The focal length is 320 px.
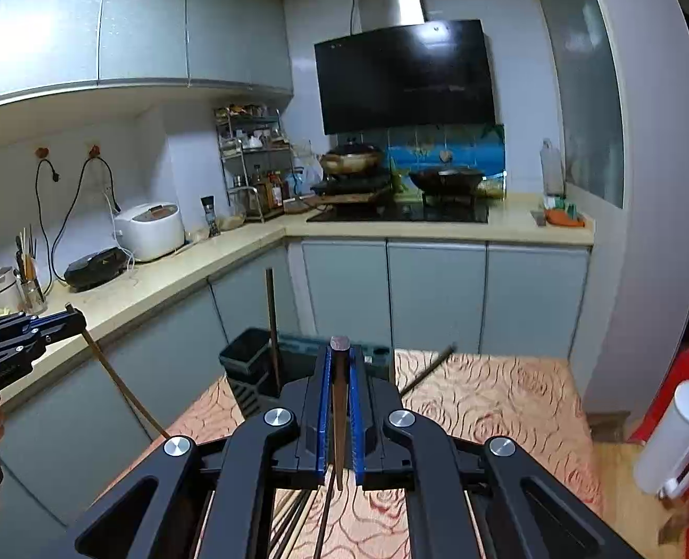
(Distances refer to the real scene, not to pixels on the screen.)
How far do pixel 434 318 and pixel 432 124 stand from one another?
86.4 centimetres

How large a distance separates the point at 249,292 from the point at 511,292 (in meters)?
0.951

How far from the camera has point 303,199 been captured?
155.7 cm

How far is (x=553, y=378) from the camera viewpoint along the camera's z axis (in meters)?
0.455

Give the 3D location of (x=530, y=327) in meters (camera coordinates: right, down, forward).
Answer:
(0.688, 0.179, 1.041)

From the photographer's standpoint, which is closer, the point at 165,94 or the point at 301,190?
the point at 165,94

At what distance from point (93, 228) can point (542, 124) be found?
2.097 m

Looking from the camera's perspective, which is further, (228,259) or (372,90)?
(372,90)

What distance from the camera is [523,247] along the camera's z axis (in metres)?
0.953

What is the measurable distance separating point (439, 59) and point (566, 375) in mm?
1353

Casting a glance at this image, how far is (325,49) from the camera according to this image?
4.338 feet

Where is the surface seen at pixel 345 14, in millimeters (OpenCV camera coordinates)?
(13, -1416, 1287)

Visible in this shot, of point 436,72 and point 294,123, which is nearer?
point 436,72

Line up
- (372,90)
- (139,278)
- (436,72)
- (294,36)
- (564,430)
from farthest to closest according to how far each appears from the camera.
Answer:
(294,36) → (372,90) → (436,72) → (139,278) → (564,430)

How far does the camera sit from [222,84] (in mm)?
1142

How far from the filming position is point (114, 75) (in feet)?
2.260

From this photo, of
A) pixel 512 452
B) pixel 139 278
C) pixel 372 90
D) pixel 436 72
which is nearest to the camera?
pixel 512 452

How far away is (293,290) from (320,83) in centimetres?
104.9

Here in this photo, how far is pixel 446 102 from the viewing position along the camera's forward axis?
4.052 ft

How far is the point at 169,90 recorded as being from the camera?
3.180ft

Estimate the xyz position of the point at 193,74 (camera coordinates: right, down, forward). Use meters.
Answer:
(-0.601, -0.822, 0.992)

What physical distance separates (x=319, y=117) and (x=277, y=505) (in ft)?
5.766

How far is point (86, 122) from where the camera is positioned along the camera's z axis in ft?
3.023
